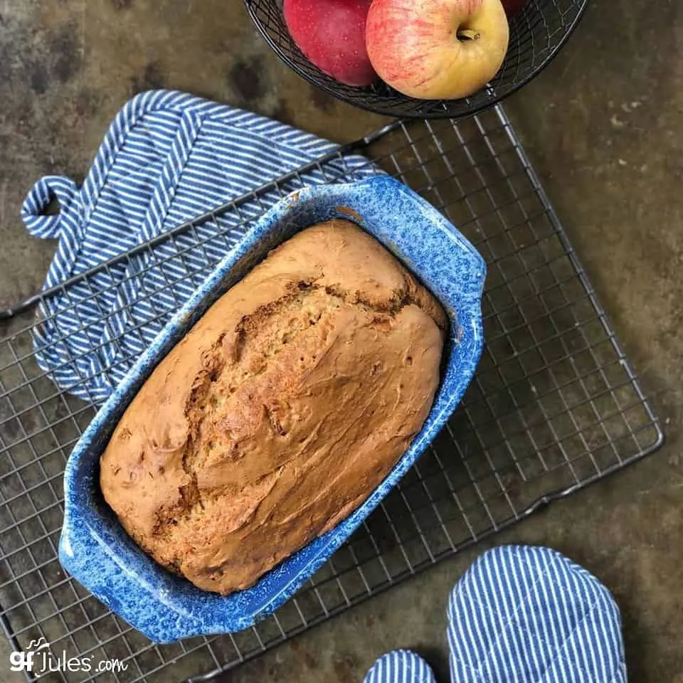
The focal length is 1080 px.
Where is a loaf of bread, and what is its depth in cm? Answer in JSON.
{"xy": [277, 410], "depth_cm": 57.5}
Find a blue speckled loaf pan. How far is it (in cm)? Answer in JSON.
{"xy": [240, 610], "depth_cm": 60.5}
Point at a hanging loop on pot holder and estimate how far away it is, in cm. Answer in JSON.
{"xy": [43, 202], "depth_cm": 72.4}
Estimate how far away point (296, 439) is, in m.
0.579
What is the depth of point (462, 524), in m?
0.718
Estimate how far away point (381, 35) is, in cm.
58.1
